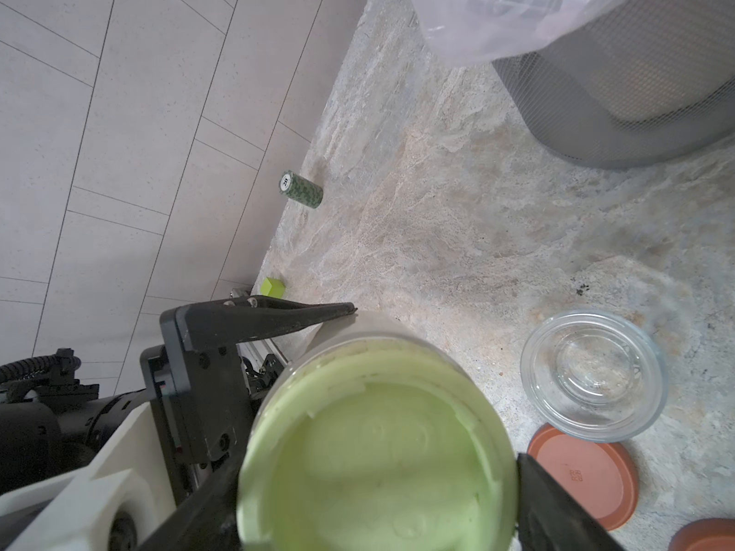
Prompt: depth from camera for the pale green lid near (375, 452)
(A) 5 cm
(B) 18 cm
(C) 9 cm
(D) 35 cm
Response: (C)

Prompt: depth from camera for the point at (139, 311)
(A) 142 cm
(B) 43 cm
(C) 95 cm
(D) 64 cm
Response: (D)

Prompt: depth from camera for the small yellow-green block near (273, 286)
(A) 7 cm
(B) 15 cm
(C) 29 cm
(D) 59 cm
Response: (D)

Prompt: depth from camera for the point at (335, 158)
(A) 57 cm
(B) 35 cm
Response: (A)

Prompt: depth from camera for the point at (267, 117)
(A) 89 cm
(B) 31 cm
(C) 44 cm
(D) 62 cm
Response: (D)

